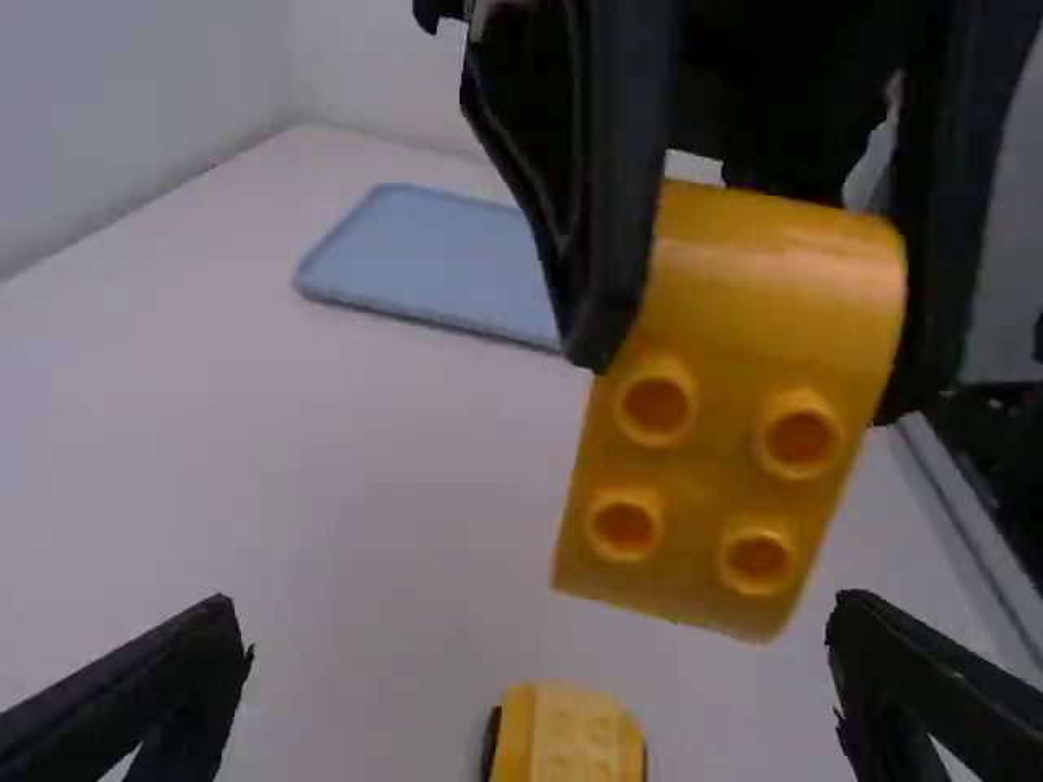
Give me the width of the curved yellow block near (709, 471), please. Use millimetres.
29 mm or so.
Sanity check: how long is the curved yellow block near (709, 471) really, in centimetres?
That's around 5.3 cm.
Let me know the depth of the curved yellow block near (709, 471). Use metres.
Looks like 0.071 m.
